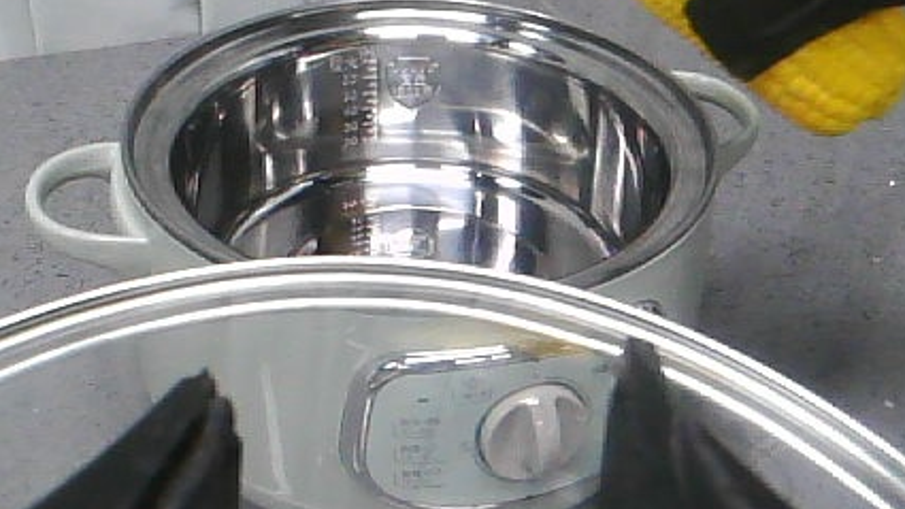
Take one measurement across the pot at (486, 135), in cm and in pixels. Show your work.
Actual span ≈ 22.8 cm
Edge pixels: (125, 124), (722, 172)
Span in pixels = √((722 - 125)² + (172 - 124)²) = 599 px
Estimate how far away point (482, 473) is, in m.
0.356
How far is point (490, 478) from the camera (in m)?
0.359
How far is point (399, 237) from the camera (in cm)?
51.4
